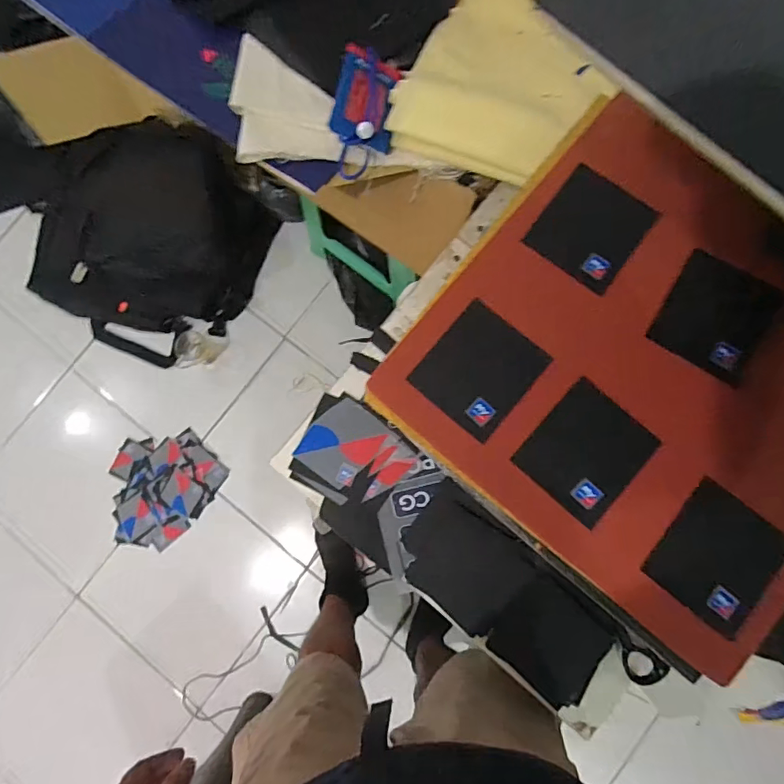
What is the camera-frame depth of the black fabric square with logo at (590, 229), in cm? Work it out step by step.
Edge pixels: (618, 185), (559, 269)
Actual size across the line of sight: about 9.5 cm
Apparent size = sqrt((618 - 559)^2 + (269 - 185)^2) = 103 px
Focal length: about 490 px
Distance = focal length * actual size / apparent size = 490 * 9.5 / 103 = 45.2 cm
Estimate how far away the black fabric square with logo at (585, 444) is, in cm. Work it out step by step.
Edge pixels: (623, 408), (549, 496)
Actual size across the line of sight: about 10.0 cm
Apparent size = sqrt((623 - 549)^2 + (496 - 408)^2) = 115 px
Distance = focal length * actual size / apparent size = 490 * 10.0 / 115 = 42.6 cm
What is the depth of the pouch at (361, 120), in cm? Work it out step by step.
Edge pixels: (370, 50), (352, 180)
Actual size across the line of sight: about 16.1 cm
Apparent size = sqrt((370 - 352)^2 + (180 - 50)^2) = 131 px
Distance = focal length * actual size / apparent size = 490 * 16.1 / 131 = 60.2 cm
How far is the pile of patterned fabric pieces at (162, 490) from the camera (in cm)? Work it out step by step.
Edge pixels: (165, 438), (164, 550)
Actual size across the line of sight: about 27.8 cm
Apparent size = sqrt((165 - 164)^2 + (550 - 438)^2) = 112 px
Distance = focal length * actual size / apparent size = 490 * 27.8 / 112 = 121.6 cm
